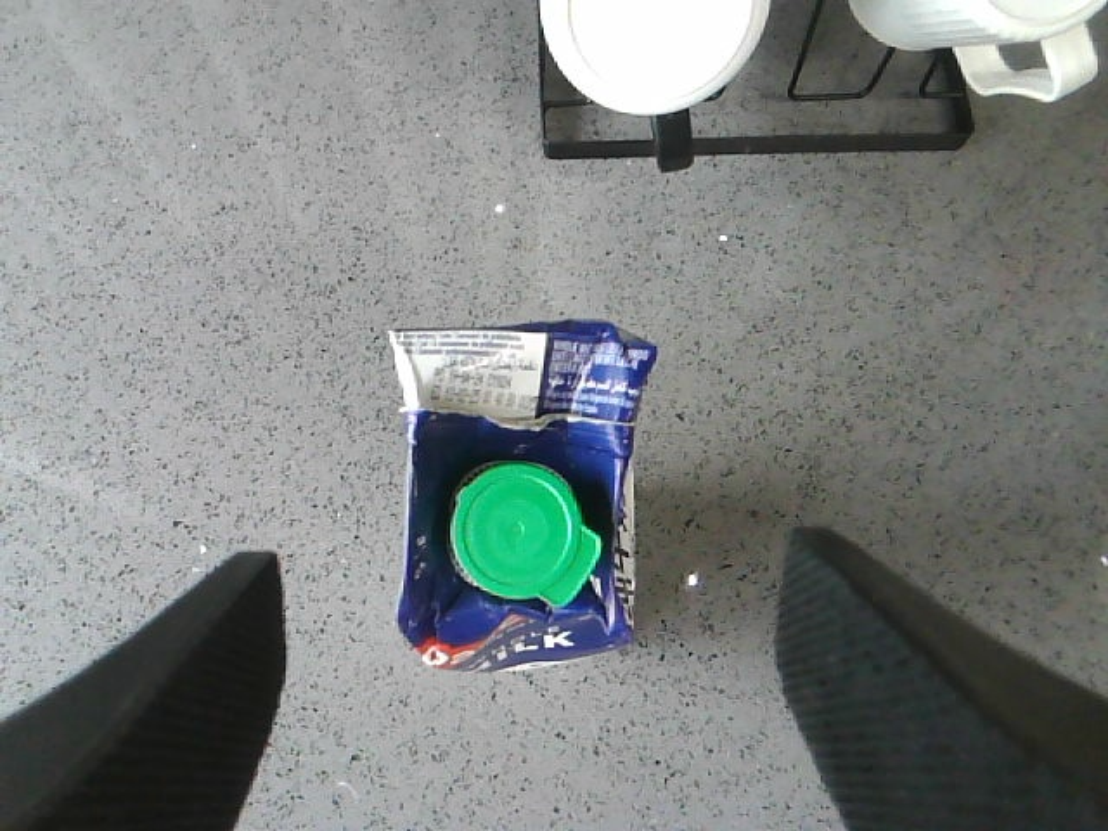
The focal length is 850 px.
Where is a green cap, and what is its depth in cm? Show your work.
Pixel: (521, 541)
Endpoints: (452, 520), (600, 543)
Apparent span = √((600 − 452)² + (543 − 520)²) = 150 px
Actual span ≈ 3.5 cm
Distance = focal length × actual span / apparent span = 850 × 3.5 / 150 = 19.8 cm
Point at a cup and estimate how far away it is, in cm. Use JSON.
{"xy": [975, 26], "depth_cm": 33.6}
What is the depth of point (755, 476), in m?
0.402
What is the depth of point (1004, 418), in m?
0.412
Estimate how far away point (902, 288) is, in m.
0.434
